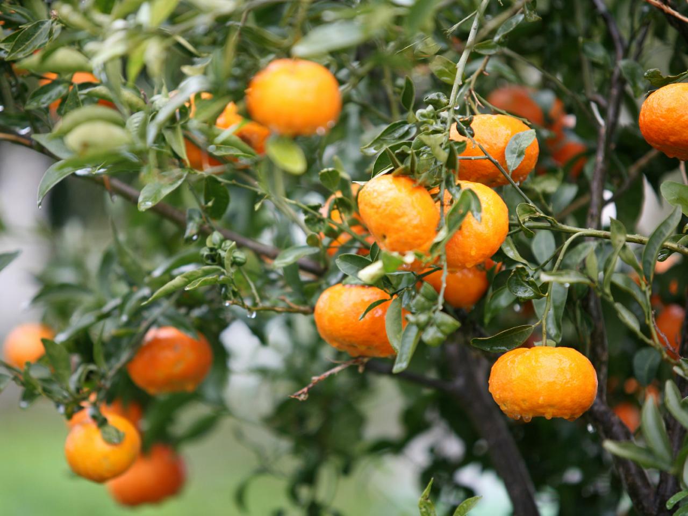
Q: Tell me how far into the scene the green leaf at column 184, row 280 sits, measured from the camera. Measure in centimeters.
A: 57.4
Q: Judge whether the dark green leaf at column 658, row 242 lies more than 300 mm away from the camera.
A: yes
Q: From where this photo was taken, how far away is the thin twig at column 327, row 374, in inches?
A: 22.6
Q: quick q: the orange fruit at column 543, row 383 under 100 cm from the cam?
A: yes
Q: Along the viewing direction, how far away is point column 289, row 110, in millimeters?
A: 444
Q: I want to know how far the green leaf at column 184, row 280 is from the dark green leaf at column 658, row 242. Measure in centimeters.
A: 26.8
